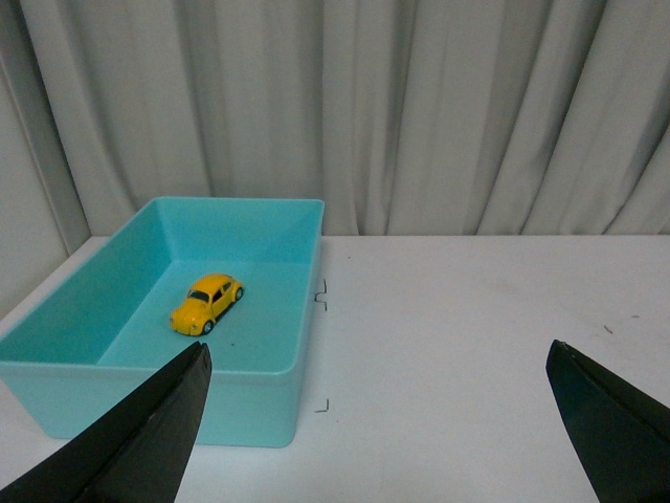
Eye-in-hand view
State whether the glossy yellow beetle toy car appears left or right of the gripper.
left
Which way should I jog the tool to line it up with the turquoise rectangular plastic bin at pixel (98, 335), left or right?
left
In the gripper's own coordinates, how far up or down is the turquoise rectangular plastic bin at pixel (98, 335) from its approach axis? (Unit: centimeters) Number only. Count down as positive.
21.9
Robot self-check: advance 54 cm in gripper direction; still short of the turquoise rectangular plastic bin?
No.
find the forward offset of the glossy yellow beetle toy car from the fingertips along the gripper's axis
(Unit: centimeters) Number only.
31.0
